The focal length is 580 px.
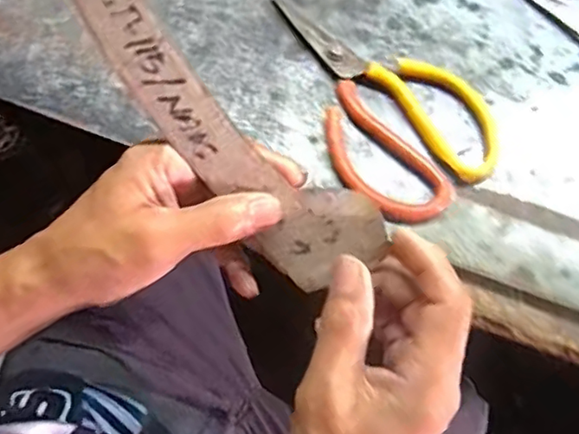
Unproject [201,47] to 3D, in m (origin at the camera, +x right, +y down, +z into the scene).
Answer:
(-0.060, -0.116, 0.389)

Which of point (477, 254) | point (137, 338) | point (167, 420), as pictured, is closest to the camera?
point (477, 254)

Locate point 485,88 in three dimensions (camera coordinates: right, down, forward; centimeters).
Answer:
(12.9, -8.5, 38.2)

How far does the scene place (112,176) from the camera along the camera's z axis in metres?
0.276

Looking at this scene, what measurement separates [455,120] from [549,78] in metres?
0.072

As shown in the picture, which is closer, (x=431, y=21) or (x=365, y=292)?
(x=365, y=292)

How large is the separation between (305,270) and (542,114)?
0.196 m

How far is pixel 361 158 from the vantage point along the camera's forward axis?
1.200 feet

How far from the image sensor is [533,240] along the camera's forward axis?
347mm

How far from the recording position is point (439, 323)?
26.1 centimetres

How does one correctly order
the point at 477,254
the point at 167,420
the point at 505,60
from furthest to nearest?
1. the point at 167,420
2. the point at 505,60
3. the point at 477,254

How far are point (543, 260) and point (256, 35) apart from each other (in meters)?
0.232

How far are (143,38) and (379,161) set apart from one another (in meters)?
0.173

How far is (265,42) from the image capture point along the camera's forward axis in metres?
0.393

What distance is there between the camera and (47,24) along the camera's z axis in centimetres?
39.3

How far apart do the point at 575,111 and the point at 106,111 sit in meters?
0.303

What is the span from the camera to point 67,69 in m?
0.383

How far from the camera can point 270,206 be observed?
28.0 cm

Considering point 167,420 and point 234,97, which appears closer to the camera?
point 234,97

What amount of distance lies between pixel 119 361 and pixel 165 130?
0.319m

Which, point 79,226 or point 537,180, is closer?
point 79,226

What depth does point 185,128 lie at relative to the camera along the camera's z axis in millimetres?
271

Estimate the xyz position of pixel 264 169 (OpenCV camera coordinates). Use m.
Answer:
(-0.012, -0.023, 0.278)
